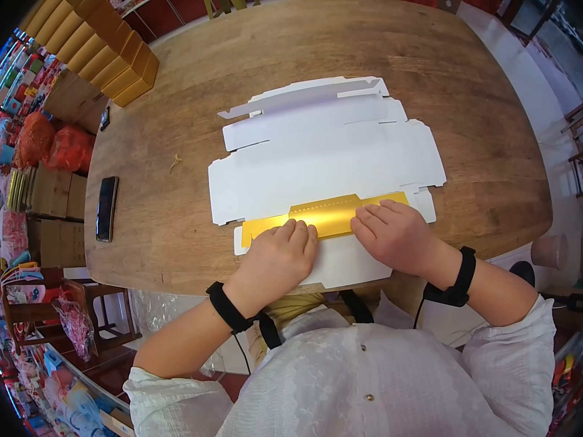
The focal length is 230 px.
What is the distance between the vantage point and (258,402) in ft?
0.62

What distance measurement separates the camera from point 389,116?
1.104ft

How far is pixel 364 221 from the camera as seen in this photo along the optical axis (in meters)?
0.28

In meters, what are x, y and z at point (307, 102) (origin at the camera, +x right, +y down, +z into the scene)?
(0.025, -0.196, 0.343)

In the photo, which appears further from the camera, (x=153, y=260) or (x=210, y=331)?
(x=153, y=260)

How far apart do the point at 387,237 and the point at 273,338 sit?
0.898ft

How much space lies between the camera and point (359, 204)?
1.063 ft

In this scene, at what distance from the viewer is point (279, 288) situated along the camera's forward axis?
24.0 centimetres

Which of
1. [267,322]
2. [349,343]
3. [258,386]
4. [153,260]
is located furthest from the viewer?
[267,322]

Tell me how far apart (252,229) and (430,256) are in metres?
0.25

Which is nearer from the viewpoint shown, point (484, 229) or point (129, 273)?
point (484, 229)

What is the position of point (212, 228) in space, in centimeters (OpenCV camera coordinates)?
(-13.5, 1.7, 36.5)

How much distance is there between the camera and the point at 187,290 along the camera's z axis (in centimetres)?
36.1

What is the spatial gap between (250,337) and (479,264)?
20.30 inches

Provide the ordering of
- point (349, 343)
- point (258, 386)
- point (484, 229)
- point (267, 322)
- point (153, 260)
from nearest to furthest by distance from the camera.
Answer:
point (258, 386)
point (349, 343)
point (484, 229)
point (153, 260)
point (267, 322)

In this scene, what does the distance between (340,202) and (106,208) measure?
1.758 feet

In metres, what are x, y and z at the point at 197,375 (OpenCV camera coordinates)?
(-0.521, 0.850, 0.919)

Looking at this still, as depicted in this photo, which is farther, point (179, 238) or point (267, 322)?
point (267, 322)

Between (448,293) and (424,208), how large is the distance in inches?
5.51

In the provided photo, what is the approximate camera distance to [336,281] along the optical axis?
319mm

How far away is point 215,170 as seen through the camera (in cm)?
36.9

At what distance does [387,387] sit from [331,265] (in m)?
0.19

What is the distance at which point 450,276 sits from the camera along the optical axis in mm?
218
